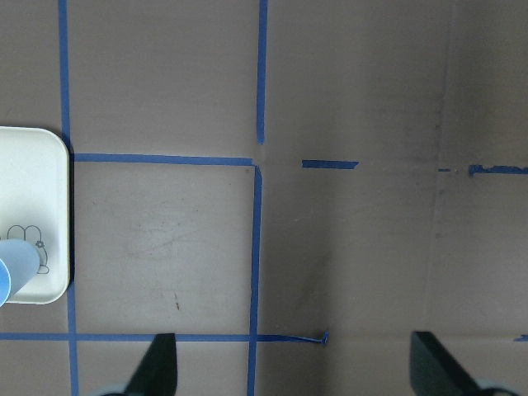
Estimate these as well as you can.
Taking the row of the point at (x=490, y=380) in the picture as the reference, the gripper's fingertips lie above it.
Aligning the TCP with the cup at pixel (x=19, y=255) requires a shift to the left.
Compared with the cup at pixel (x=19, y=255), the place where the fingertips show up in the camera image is lower.
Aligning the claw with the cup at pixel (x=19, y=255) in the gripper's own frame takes 30 cm left and 4 cm down.
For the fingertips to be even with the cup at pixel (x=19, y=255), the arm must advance 28 cm.
